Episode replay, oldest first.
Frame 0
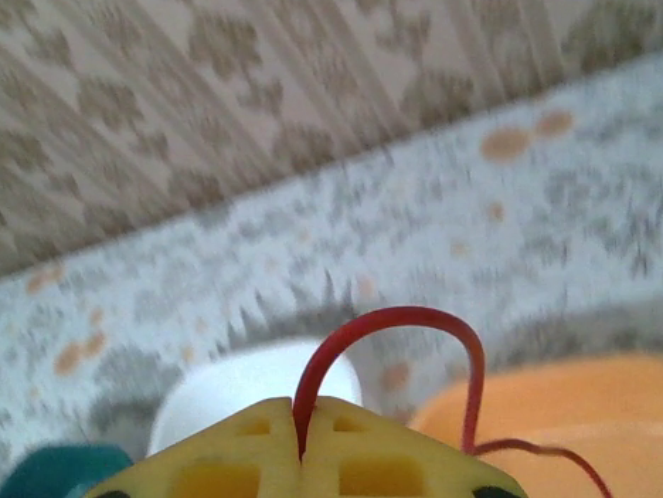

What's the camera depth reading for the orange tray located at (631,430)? It's about 31.6 cm away.
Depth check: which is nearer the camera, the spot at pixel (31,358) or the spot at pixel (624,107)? Closer: the spot at pixel (624,107)
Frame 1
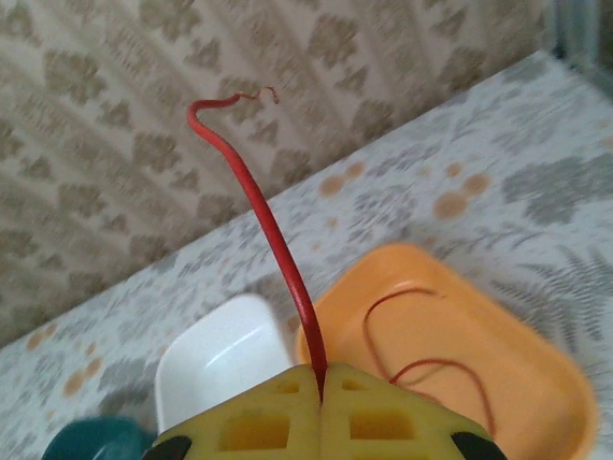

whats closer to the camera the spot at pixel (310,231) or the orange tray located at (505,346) It looks like the orange tray located at (505,346) is nearer.
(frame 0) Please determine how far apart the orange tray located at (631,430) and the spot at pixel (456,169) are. 23.7 cm or so.
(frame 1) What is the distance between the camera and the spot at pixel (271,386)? 8.0 cm from the camera.
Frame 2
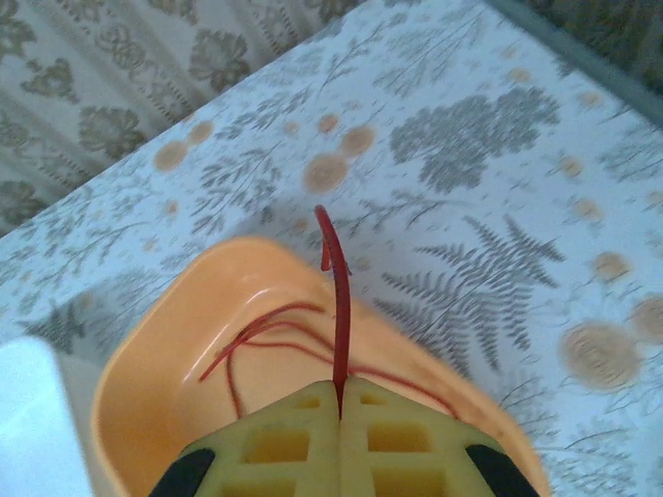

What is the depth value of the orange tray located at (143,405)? Approximately 27.3 cm.
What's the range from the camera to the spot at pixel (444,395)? Roughly 24.0 cm from the viewpoint.
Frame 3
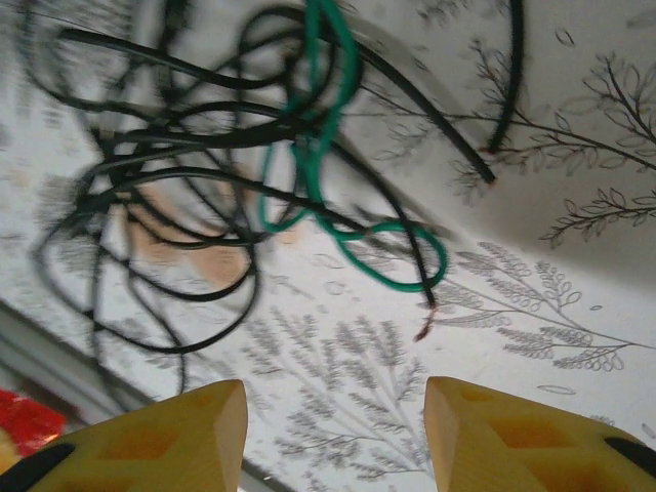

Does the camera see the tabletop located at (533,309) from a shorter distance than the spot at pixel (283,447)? Yes.
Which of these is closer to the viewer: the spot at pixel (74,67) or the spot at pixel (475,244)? The spot at pixel (475,244) is closest.
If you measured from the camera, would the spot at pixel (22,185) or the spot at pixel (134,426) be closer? Pretty sure it's the spot at pixel (134,426).
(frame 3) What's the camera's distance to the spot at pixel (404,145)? 12.8 cm or so.
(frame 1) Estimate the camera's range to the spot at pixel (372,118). Its depth is about 61.4 cm.
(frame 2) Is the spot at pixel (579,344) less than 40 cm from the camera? Yes.
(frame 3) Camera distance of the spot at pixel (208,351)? I'd estimate 20.2 cm.
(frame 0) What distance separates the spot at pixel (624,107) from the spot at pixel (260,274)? They're about 33.1 cm apart.
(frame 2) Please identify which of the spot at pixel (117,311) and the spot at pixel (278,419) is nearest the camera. It's the spot at pixel (278,419).
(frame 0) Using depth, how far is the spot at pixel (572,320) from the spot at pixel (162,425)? ~28.8 cm
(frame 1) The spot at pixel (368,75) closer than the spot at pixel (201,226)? Yes.
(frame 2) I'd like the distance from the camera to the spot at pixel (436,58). Maybe 36.6 cm.
